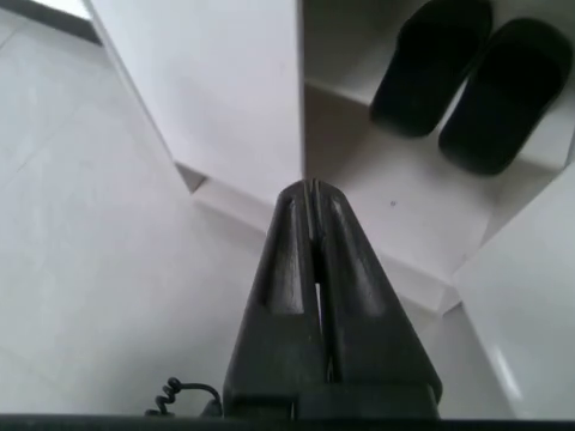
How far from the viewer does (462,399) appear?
0.626m

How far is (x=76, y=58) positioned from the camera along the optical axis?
3.445ft

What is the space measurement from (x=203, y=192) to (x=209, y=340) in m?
0.307

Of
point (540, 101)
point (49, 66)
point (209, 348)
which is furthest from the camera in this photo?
point (49, 66)

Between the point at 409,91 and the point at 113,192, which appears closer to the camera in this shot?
the point at 409,91

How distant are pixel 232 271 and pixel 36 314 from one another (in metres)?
0.387

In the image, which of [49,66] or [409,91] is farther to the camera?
[49,66]

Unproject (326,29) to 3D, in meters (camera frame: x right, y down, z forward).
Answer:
(0.053, -0.257, 0.539)

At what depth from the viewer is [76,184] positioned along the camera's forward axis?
870 millimetres

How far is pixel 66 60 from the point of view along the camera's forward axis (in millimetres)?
1051

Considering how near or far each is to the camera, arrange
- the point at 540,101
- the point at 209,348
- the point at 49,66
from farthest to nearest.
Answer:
1. the point at 49,66
2. the point at 209,348
3. the point at 540,101

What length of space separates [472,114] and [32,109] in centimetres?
104.7

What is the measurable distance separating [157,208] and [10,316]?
34.4 centimetres

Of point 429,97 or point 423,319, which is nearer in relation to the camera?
point 429,97

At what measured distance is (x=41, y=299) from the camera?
2.478ft

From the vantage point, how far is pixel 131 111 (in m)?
0.959

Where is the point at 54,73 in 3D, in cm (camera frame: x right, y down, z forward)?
(-63.0, -38.4, 104.1)

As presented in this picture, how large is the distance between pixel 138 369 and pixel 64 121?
2.141 ft

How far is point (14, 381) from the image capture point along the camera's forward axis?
0.694 metres

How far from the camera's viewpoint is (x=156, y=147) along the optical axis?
90.1cm

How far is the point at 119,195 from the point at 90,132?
8.53 inches

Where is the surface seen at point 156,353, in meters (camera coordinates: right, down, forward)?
(-0.233, 0.245, 0.691)

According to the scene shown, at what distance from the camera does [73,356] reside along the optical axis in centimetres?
70.3
